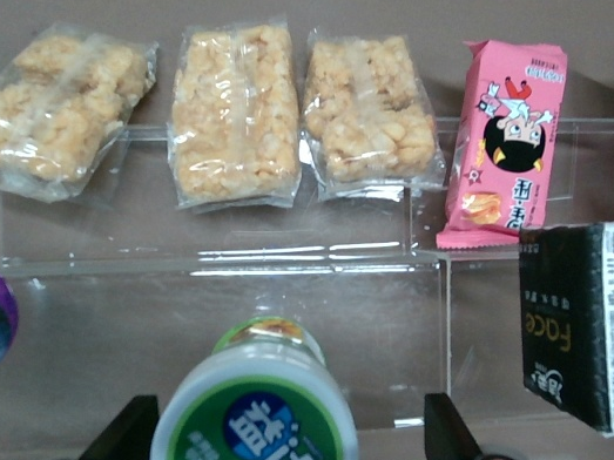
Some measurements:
> What depth would a depth sensor at the camera report for the point at (362, 458) (mm)? Digits only.
284
> What depth would a depth sensor at the camera report for the point at (530, 377) (mm)? Digits only.
188
> What depth would a depth sensor at the camera report for the point at (314, 303) (mm)? Digits only.
287
> What depth would a depth sensor at the camera report for the point at (8, 134) (mm)? Digits only.
230
> What depth would a depth sensor at the camera report for the point at (137, 433) (mm)? Digits only.
123
> What depth would a depth sensor at the camera report for the point at (63, 130) (mm)? Digits only.
233
> Looking at this photo, what's the depth of the point at (587, 331) (mm)? Digits only.
152
> Find the real distance, not the image one, between the point at (314, 303) and the point at (137, 433). I need it in mm. Digits only.
172
